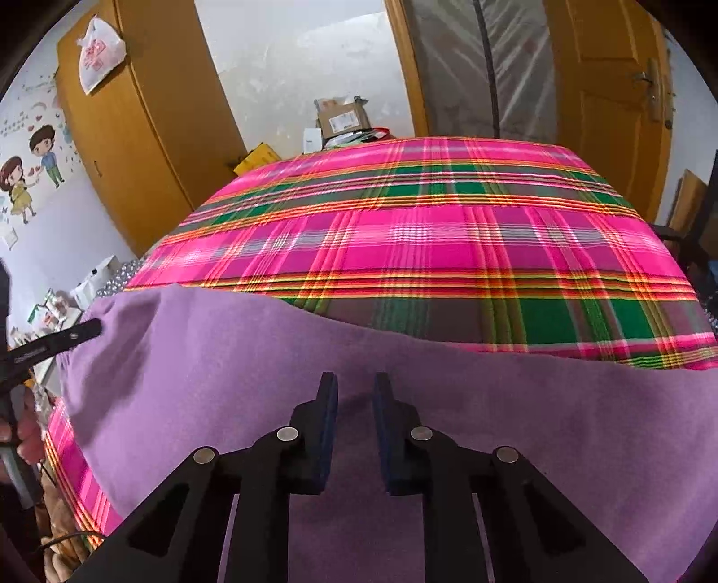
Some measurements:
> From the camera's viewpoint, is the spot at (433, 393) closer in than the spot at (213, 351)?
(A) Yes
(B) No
(A)
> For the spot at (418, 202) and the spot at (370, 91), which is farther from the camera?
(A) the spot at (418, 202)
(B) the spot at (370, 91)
(B)
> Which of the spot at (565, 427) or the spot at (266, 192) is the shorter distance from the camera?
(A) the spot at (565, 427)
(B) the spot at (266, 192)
(A)
